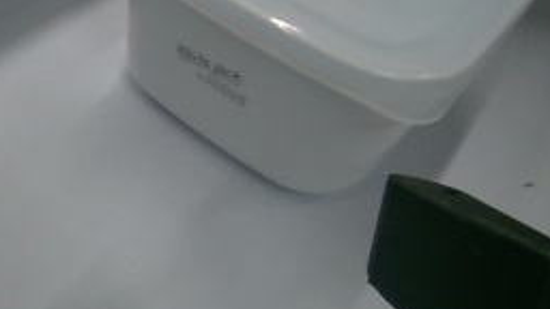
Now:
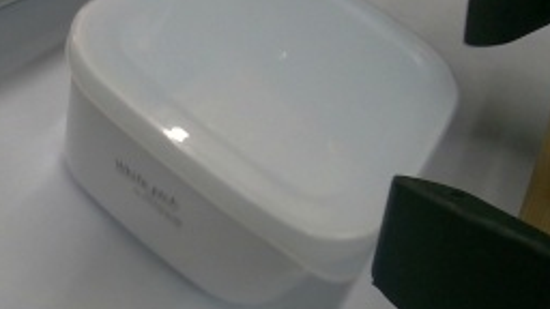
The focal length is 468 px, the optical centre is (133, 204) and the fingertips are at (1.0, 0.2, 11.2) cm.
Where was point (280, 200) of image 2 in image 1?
[351, 43]
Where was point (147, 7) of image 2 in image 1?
out of view
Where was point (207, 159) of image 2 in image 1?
[268, 12]
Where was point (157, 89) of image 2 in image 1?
out of view
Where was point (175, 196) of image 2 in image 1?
[238, 68]
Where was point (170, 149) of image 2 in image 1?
[230, 8]
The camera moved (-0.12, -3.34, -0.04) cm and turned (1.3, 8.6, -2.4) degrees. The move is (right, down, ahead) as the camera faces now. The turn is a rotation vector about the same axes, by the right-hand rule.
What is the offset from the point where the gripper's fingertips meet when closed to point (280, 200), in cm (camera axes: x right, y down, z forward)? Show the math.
Match in image 1: (351, 43)
Lens distortion: small
Without the rotation = (351, 43) rotated by (-1.3, -8.6, 2.4) degrees = (275, 71)
Disparity in y = 71 - 200 = -129 px
Pixels from centre = 71 - 204 = -133 px
Depth = (focal length * move down - pixels from centre * move ahead) / disparity = (468 * (-3.34) - (-133) * (-0.04)) / (-129) = (-1563.12 - 5.32) / (-129) = -1568.44 / (-129) = 12.2 cm
Right of the camera = (x - centre x) * depth / focal length = (280 - 133) * 12.2 / 468 = 3.8 cm
Down from the camera = (y - centre y) * depth / focal length = (200 - 204) * 12.2 / 468 = -0.1 cm
Offset = (right, down, depth) - fingertips = (3.8, -0.1, 12.2) - (1.0, 0.2, 11.2) = (2.8, -0.3, 1.0) cm
Would the fingertips close on that exact spot? maybe
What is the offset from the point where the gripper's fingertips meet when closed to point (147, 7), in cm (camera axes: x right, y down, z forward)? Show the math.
Match in image 1: out of view, so can't triangulate
Depth ~ 14.8 cm
Right of the camera = (x - centre x) * depth / focal length = (147 - 133) * 14.8 / 468 = 0.4 cm
Down from the camera = (y - centre y) * depth / focal length = (7 - 204) * 14.8 / 468 = -6.2 cm
Offset = (right, down, depth) - fingertips = (0.4, -6.2, 14.8) - (1.0, 0.2, 11.2) = (-0.6, -6.4, 3.6) cm
Would the fingertips close on that exact spot? no
